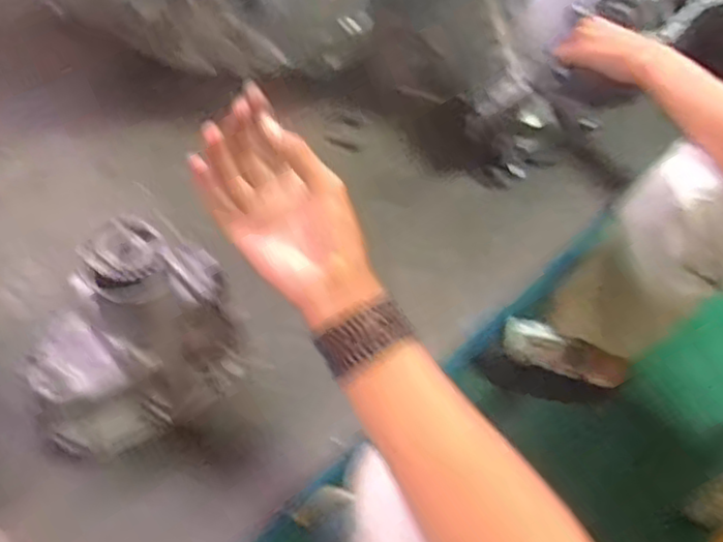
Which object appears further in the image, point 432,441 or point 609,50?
point 609,50

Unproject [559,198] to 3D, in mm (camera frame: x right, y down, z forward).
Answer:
(236, -87, 871)

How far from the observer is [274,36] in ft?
2.964

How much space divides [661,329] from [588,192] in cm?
20.7

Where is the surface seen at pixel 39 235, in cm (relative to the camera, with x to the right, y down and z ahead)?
(-34.8, -3.9, 77.7)

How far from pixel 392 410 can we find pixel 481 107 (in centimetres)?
45.6

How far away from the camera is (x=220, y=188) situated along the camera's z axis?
1.833ft

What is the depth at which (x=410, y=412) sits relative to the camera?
0.500 meters

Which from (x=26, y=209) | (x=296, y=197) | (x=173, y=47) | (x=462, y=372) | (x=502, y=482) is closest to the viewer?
(x=502, y=482)

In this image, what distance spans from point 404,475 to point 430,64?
24.31 inches

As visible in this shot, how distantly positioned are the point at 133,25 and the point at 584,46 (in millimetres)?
562

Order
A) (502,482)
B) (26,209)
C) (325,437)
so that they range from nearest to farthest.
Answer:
(502,482), (325,437), (26,209)

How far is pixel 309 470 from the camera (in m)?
0.617

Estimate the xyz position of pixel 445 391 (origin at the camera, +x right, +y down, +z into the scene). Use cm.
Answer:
(5.9, 8.4, 50.9)

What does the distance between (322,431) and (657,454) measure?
0.866m

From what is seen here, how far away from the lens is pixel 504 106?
820 millimetres

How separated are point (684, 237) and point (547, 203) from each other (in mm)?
155

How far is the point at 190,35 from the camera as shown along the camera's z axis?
3.098ft

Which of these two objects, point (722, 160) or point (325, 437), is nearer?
point (325, 437)

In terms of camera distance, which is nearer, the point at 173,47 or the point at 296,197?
the point at 296,197

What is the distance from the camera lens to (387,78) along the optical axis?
1.004 m

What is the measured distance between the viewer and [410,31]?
3.097 ft

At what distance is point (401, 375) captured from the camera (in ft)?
1.648
